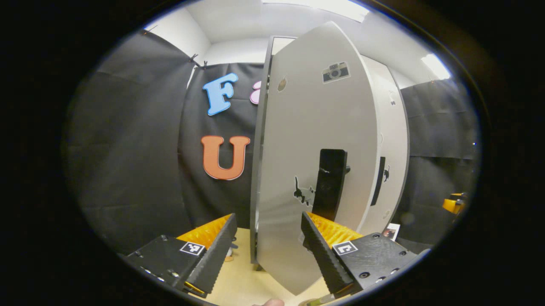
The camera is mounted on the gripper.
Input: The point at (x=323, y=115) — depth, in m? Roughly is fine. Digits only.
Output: 0.18
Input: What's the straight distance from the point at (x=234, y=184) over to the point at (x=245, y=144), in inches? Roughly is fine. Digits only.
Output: 12
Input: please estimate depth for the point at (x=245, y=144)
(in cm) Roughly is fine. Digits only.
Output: 85
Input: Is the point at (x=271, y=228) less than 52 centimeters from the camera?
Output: yep
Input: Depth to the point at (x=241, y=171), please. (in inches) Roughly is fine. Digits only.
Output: 34
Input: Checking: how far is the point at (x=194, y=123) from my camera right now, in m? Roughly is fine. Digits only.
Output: 0.80
